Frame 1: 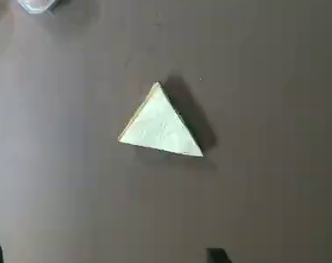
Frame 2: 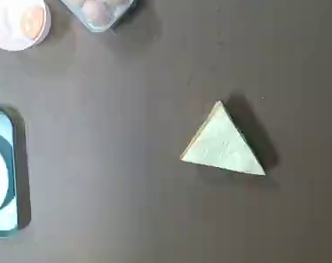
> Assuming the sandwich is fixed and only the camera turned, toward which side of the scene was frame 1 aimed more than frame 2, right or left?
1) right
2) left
1) right
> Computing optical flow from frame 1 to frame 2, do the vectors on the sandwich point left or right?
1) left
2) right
2) right
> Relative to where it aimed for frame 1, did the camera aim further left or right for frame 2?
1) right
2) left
2) left
